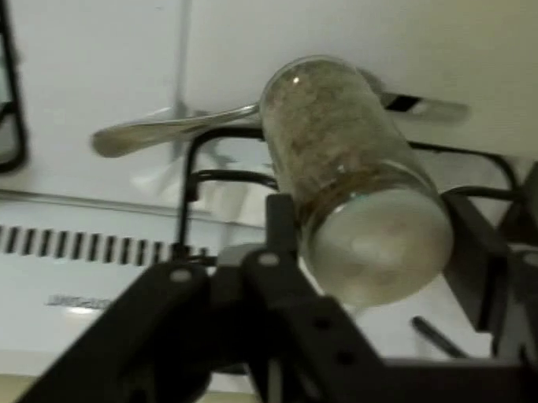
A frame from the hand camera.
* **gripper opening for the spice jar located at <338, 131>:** 4 cm
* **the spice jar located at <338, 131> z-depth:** 18 cm
